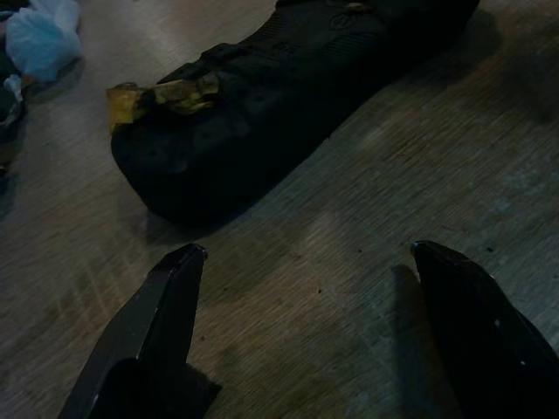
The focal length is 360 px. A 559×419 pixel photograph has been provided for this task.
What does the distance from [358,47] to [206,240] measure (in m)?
0.107

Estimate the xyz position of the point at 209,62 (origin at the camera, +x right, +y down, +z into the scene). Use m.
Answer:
(-0.034, -0.066, 0.162)

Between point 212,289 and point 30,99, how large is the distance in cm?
26.3

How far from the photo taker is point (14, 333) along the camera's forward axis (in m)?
0.152

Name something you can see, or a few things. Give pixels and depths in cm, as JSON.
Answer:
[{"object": "dark shoe", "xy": [270, 106], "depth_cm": 14.6}]

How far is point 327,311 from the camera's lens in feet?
0.388

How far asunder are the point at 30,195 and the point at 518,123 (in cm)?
25.2

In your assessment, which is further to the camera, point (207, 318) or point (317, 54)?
point (317, 54)

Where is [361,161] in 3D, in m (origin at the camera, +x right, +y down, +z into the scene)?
(0.033, -0.019, 0.152)

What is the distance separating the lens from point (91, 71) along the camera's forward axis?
0.284 m

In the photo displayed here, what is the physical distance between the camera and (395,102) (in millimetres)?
167

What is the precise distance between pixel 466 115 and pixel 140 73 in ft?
0.714

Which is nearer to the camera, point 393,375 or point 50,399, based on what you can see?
point 393,375

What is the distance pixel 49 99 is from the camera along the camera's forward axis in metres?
0.277

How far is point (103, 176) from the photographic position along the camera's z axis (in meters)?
0.199

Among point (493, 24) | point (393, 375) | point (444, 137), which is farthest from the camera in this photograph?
point (493, 24)

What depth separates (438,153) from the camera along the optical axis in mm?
144

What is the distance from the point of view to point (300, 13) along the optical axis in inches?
7.05
